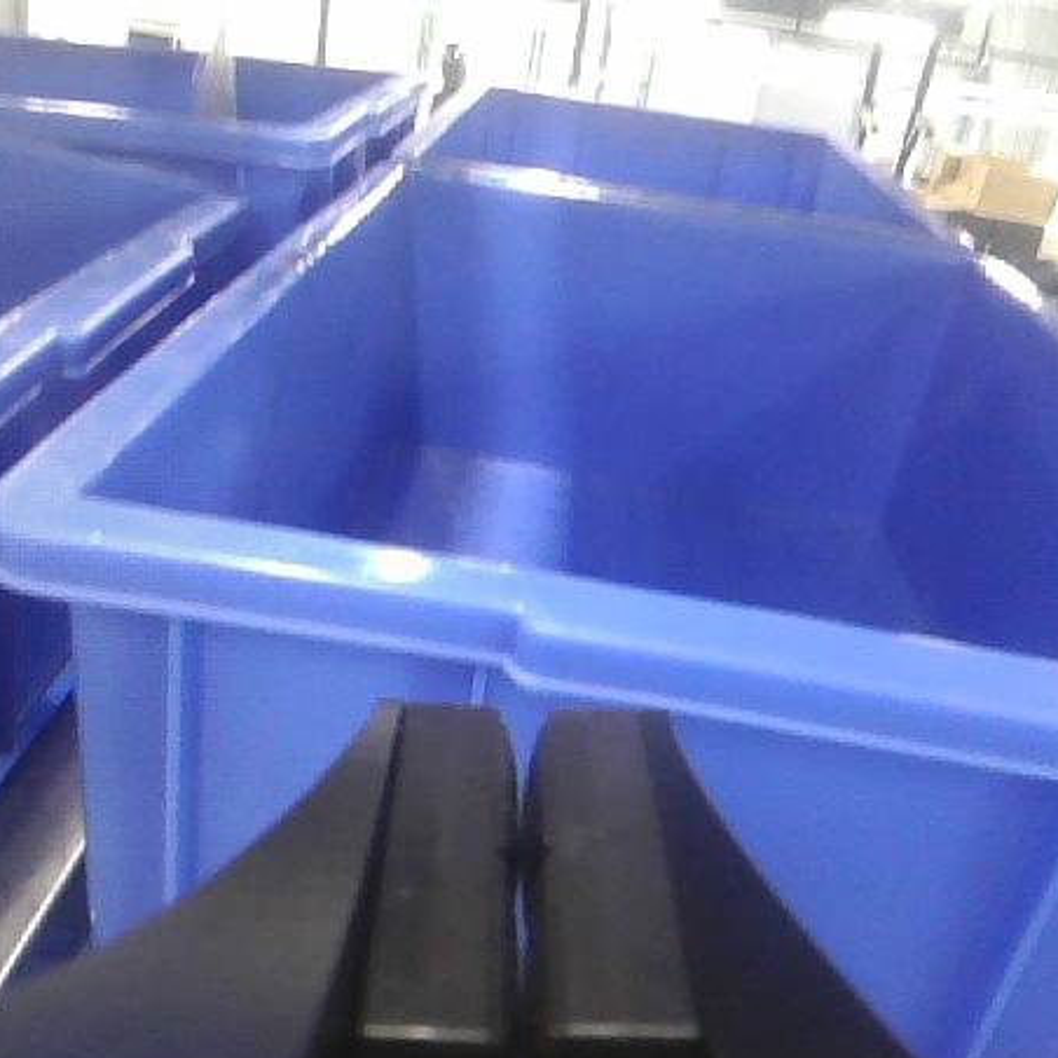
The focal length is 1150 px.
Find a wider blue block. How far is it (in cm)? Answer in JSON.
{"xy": [806, 174], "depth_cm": 109.9}
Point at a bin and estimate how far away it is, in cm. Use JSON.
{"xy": [525, 450], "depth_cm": 71.6}
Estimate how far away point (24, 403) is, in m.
0.34
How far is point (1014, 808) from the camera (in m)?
0.26
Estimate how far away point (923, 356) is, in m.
0.67
